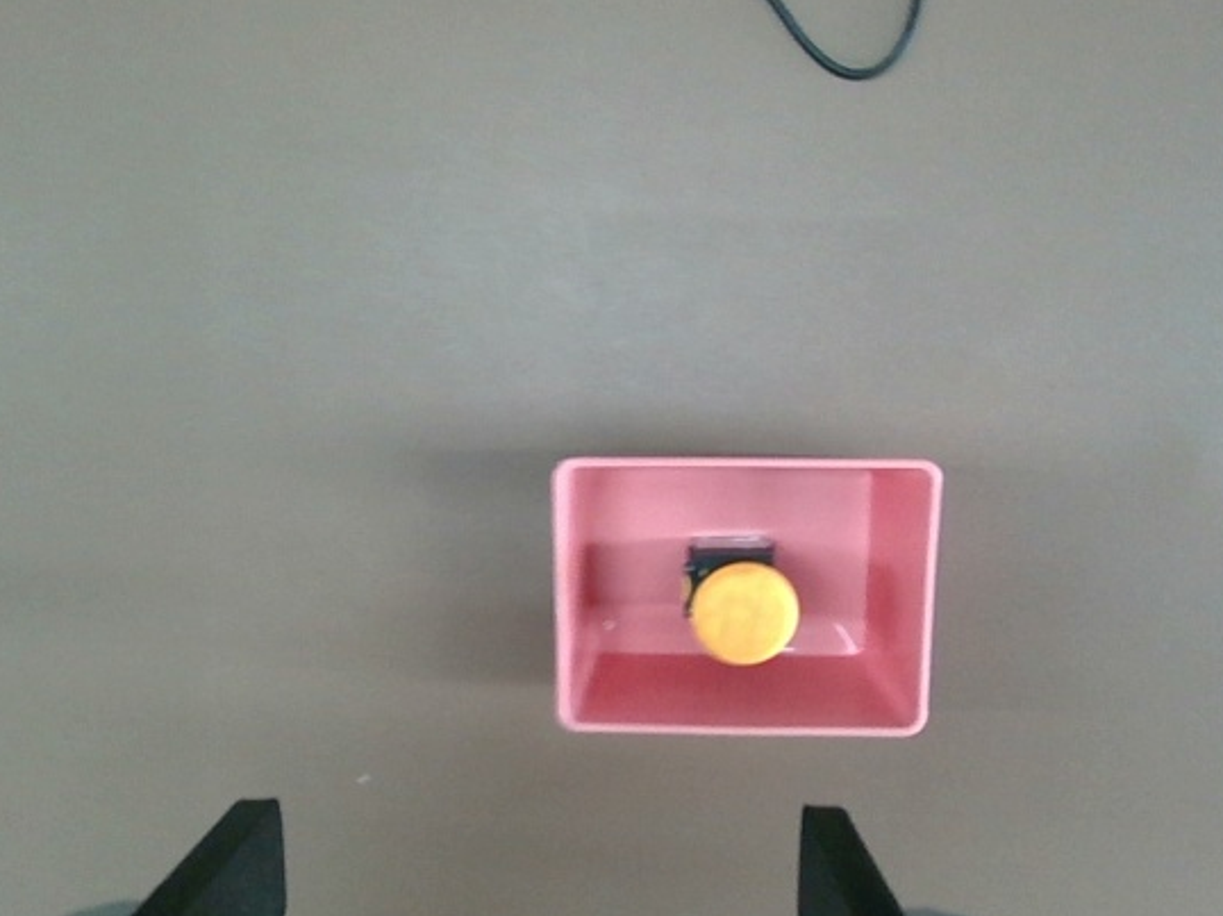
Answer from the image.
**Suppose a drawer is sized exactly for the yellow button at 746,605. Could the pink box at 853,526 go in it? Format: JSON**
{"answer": "no"}

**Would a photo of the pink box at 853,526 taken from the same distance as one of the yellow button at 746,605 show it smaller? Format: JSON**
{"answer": "no"}

